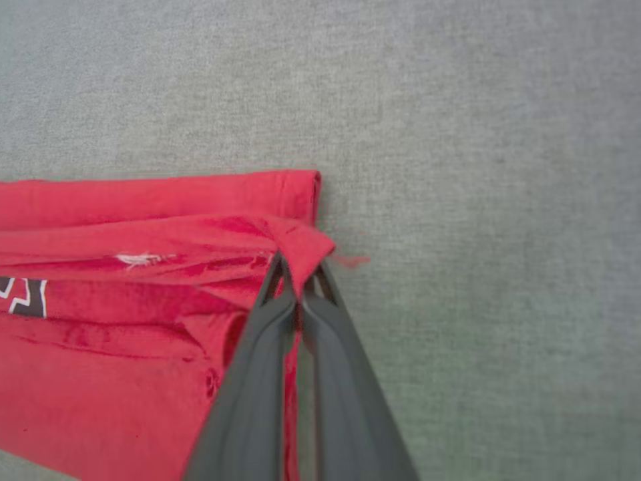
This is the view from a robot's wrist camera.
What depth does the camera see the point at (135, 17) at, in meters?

0.199

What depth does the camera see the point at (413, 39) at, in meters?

0.149

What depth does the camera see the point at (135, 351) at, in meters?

0.146

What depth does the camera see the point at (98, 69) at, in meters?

0.192

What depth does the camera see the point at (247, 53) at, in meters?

0.167

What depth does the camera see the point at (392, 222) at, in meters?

0.133

